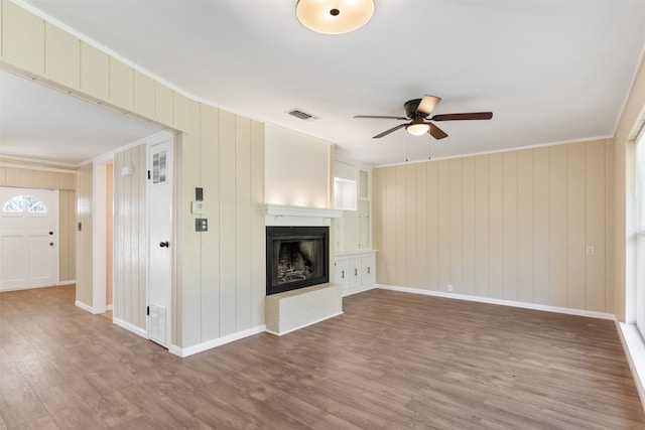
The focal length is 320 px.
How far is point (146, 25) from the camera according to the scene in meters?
2.19

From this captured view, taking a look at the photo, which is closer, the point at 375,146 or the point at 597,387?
the point at 597,387

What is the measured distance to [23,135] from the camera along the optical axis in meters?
4.16

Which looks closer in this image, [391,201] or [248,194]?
[248,194]

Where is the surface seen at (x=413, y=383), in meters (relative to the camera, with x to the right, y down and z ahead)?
(0.79, 1.46, 2.82)

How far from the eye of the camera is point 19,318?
4715 millimetres

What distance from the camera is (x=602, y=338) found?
3.92m

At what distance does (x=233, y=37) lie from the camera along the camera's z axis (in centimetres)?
232

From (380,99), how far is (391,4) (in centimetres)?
149

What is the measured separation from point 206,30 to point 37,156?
17.3 feet

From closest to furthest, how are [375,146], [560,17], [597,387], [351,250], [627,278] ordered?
[560,17]
[597,387]
[627,278]
[375,146]
[351,250]

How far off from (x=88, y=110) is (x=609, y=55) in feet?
14.9

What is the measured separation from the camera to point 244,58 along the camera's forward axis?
8.61 feet

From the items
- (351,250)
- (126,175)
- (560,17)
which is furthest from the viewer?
(351,250)

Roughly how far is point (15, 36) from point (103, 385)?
267 cm

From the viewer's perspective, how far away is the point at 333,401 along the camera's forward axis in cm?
253

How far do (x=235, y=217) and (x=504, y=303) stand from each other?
4770 mm

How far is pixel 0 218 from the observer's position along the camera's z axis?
663cm

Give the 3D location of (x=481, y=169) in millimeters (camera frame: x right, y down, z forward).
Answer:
(2887, -825, 5910)

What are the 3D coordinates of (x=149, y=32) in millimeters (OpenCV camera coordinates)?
(-1208, -1275, 2271)

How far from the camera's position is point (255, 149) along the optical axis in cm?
415

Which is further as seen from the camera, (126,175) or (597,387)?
(126,175)

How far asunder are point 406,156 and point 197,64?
4475 millimetres
